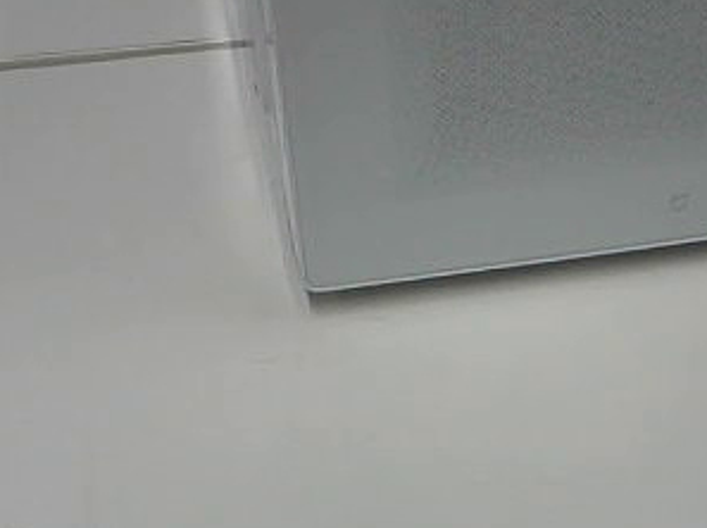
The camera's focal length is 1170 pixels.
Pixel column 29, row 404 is 0.0 cm above the work surface.
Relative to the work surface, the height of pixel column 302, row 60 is 13.4 cm.
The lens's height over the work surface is 36.0 cm.
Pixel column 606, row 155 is 7.0 cm above the work surface.
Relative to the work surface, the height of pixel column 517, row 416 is 0.0 cm.
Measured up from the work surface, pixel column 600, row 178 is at 5.8 cm.
